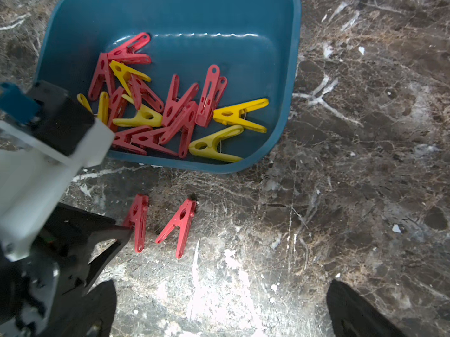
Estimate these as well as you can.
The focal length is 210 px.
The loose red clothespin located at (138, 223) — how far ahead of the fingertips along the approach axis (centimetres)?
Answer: Estimated 11.4 cm.
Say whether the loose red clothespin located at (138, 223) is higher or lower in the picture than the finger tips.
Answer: The loose red clothespin located at (138, 223) is higher in the picture.
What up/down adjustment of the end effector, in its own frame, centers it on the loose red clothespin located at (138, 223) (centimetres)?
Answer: The gripper's vertical error to the loose red clothespin located at (138, 223), expressed in its own frame, is 6.2 cm down.
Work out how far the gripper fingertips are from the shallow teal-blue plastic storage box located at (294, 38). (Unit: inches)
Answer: The fingertips are 6.3 in from the shallow teal-blue plastic storage box located at (294, 38).
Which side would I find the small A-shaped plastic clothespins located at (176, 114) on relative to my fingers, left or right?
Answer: Left.
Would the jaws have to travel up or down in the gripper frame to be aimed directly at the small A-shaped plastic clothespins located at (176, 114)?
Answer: In the gripper's own frame, pointing straight at the small A-shaped plastic clothespins located at (176, 114) requires the gripper to move up.
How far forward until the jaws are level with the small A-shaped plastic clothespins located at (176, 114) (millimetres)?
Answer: 167 mm in the pointing direction.
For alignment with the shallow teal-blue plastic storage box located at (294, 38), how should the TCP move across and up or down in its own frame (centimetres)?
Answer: In gripper coordinates, pointing the fingers straight at the shallow teal-blue plastic storage box located at (294, 38) calls for a shift of 5.3 cm to the right and 9.7 cm up.
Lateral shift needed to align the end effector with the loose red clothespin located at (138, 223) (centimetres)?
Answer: It's 8.8 cm to the left.
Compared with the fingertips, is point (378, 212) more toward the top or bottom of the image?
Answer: Point (378, 212) is nearer the top of the image than the fingertips.
